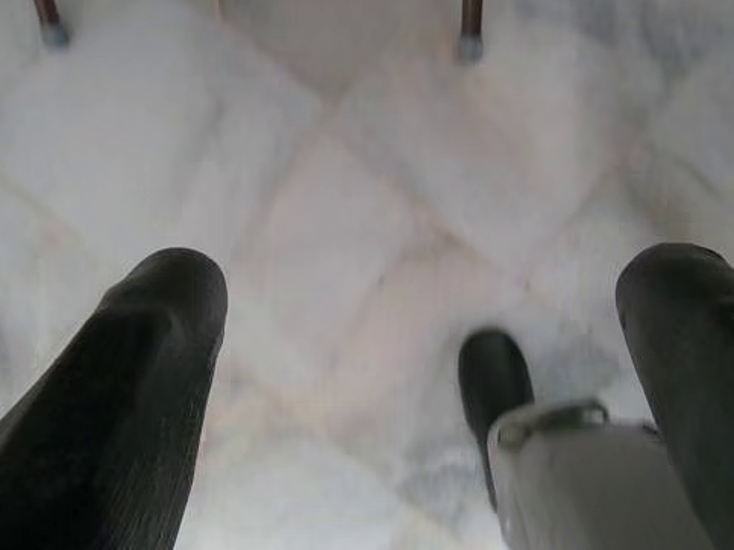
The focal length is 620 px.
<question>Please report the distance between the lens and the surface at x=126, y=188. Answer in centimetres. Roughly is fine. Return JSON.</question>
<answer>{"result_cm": 66}</answer>
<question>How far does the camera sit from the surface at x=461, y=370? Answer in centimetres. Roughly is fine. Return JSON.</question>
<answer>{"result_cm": 61}</answer>
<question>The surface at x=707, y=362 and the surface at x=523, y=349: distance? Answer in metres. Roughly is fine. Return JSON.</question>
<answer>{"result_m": 0.56}</answer>
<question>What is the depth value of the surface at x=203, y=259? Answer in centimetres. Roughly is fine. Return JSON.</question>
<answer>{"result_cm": 10}</answer>
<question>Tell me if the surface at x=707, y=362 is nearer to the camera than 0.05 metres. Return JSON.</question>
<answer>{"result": false}</answer>
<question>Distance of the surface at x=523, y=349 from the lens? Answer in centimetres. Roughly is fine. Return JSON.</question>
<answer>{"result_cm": 62}</answer>
